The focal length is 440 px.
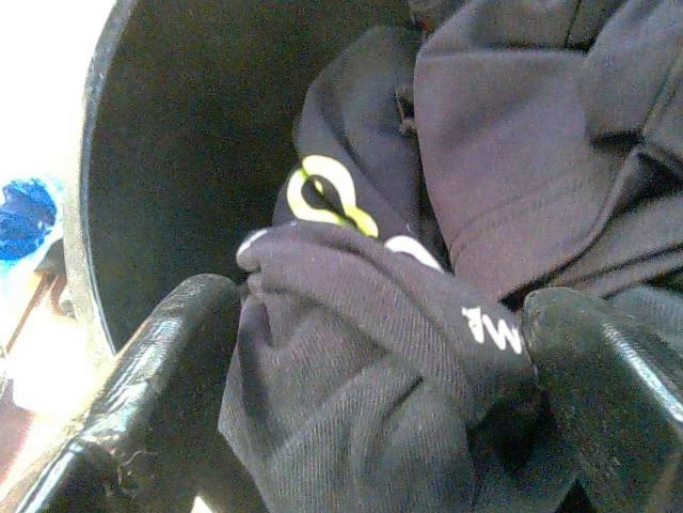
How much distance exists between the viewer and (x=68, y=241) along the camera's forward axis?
170mm

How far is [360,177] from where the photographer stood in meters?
0.192

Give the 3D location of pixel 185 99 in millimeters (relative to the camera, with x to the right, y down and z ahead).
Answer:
(-76, -73, 204)

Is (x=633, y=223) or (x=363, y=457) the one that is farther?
(x=633, y=223)

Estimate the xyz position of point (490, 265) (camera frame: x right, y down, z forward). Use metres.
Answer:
(0.043, 0.003, 0.130)

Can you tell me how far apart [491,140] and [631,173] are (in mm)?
46

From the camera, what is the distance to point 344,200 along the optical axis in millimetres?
191

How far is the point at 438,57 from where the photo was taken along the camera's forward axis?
0.167 metres

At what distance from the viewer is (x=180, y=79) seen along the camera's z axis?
7.84 inches

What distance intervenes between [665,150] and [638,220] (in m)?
0.018

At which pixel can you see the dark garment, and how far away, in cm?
(374,321), 10.0 cm

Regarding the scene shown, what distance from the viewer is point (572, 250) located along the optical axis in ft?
0.388

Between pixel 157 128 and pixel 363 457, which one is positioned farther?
pixel 157 128

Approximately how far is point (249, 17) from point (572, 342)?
0.663 ft

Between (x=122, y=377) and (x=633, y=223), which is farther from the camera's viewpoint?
(x=633, y=223)

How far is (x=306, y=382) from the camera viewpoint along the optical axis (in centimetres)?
10.2

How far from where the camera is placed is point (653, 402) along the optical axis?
0.062 m
